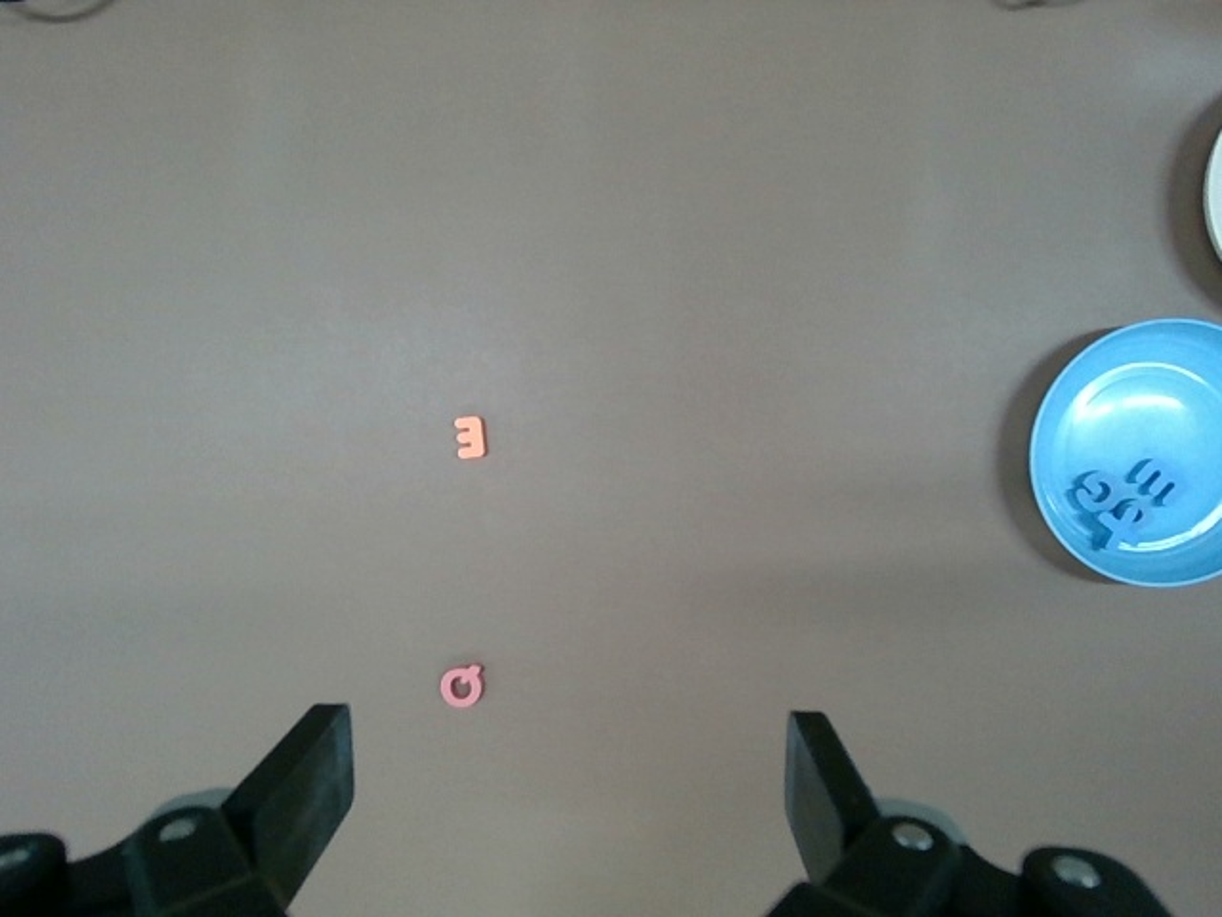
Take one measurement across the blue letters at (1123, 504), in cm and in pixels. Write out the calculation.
Actual size ≈ 7.5 cm
Edges: (1085, 512), (1178, 494)
Apparent size = √((1178 - 1085)² + (512 - 494)²) = 95 px
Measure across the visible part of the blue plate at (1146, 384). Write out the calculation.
Actual size ≈ 18.9 cm
Edges: (1125, 327), (1125, 581)
Apparent size = 581 - 327 = 254 px
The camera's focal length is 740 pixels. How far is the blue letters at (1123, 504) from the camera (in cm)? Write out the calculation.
Depth = focal length · actual size / apparent size = 740 · 7.5 / 95 = 58.4 cm
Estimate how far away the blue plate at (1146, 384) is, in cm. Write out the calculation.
Depth = focal length · actual size / apparent size = 740 · 18.9 / 254 = 55.1 cm
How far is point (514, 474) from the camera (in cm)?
58.9
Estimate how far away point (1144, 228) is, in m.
0.557
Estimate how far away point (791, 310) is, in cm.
57.2
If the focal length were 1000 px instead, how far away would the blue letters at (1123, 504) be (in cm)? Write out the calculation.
Depth = focal length · actual size / apparent size = 1000 · 7.5 / 95 = 78.9 cm
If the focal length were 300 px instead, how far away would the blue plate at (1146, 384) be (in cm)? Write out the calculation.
Depth = focal length · actual size / apparent size = 300 · 18.9 / 254 = 22.3 cm
